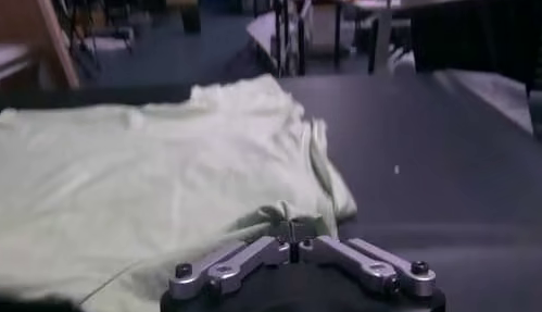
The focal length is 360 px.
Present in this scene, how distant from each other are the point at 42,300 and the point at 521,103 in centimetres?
72.0

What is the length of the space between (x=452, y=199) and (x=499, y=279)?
10.4 centimetres

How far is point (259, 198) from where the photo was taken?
0.36 meters

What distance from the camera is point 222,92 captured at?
25.73 inches

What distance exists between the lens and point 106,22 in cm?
525.4

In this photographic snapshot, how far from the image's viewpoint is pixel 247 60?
12.266 ft

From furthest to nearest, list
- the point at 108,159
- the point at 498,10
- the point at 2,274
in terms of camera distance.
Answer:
the point at 498,10, the point at 108,159, the point at 2,274

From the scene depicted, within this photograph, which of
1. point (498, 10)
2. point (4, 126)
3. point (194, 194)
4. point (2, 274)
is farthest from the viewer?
point (498, 10)

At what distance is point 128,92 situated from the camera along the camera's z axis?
2.292 ft

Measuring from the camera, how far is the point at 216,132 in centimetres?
51.7

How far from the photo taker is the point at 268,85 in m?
0.68

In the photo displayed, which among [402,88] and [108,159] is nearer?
[108,159]

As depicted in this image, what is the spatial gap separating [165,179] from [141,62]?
381.1 centimetres

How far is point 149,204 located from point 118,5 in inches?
258.74

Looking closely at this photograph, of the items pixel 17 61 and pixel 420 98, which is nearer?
pixel 420 98

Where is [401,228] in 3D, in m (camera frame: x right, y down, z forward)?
(0.124, 0.069, 0.341)

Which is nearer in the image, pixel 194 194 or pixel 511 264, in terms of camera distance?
pixel 511 264

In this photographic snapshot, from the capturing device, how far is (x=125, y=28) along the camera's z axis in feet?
16.38

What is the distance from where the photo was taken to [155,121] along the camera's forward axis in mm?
568

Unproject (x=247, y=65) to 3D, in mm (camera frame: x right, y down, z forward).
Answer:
(-237, -897, 3542)

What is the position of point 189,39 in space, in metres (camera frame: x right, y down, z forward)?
(-1.075, -1.535, 4.684)

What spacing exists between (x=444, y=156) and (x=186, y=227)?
32.2cm

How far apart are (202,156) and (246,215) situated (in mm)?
146
